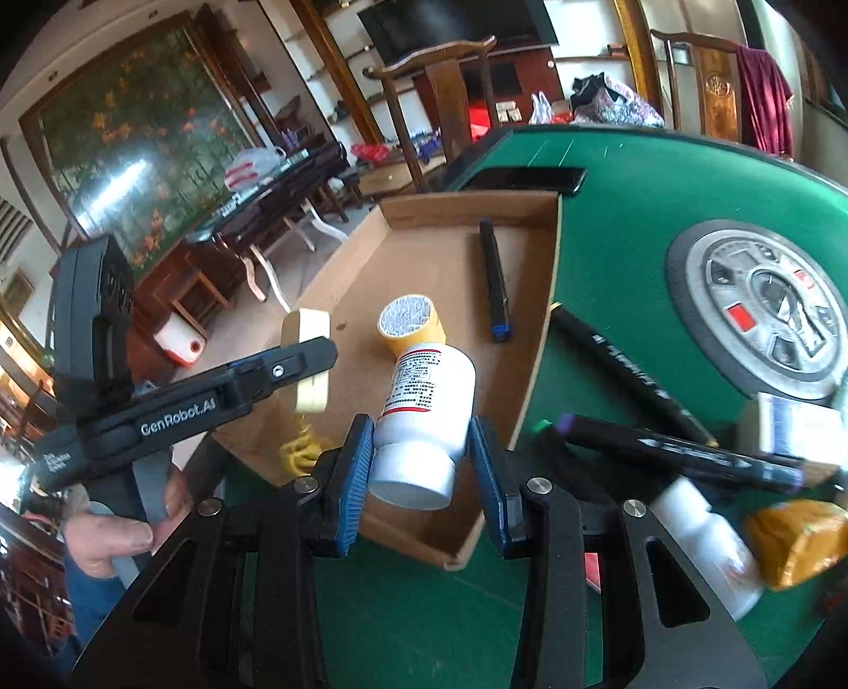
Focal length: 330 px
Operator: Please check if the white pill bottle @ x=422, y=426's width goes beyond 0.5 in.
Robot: Yes.
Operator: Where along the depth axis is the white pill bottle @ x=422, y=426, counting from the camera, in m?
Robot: Approximately 0.100 m.
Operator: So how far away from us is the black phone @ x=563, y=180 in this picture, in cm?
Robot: Approximately 31.9 cm.
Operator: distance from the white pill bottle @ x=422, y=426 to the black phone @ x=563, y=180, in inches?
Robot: Approximately 13.8 in.
